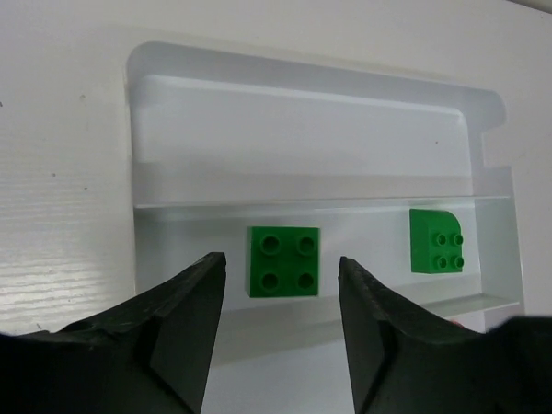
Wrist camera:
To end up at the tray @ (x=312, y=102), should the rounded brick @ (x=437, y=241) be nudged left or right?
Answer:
Left
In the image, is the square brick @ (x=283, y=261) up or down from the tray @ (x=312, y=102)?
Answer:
Down
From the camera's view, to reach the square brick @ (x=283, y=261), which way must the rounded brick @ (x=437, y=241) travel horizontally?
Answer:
Left
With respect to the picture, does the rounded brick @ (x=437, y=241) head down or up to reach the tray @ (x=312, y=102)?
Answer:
Up
